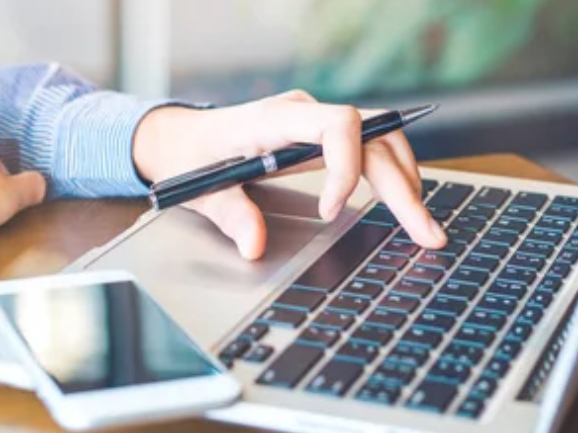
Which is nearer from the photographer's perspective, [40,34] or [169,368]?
[169,368]

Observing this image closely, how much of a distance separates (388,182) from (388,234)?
0.03 meters

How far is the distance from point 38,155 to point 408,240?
1.03 ft

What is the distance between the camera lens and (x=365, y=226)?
896 millimetres

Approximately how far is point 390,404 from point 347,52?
2469 millimetres

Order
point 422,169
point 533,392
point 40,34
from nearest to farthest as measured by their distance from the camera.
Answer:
point 533,392
point 422,169
point 40,34

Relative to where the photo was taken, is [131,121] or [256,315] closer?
[256,315]

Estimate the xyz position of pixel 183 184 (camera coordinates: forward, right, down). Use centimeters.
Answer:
(89, -7, -2)

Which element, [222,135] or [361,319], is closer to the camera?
[361,319]

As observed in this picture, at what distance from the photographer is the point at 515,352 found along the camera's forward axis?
0.70 meters

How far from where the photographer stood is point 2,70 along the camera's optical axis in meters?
1.10

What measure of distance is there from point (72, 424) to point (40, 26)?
2.36 metres

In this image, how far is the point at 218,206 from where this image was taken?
0.90 meters

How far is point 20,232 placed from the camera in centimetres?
95

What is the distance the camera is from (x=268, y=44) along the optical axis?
3022mm

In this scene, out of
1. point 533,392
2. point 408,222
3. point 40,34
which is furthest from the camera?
point 40,34

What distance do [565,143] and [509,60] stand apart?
24 cm

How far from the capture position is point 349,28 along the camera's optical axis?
10.0 feet

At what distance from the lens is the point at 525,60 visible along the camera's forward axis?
325 cm

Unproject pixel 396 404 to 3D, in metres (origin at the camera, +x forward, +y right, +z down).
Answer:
(0.65, 0.05, 0.09)

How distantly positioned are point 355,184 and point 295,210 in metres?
0.06

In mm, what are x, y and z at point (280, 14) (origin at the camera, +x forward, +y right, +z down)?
(3008, -19, -426)

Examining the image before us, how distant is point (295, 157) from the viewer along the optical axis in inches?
36.4
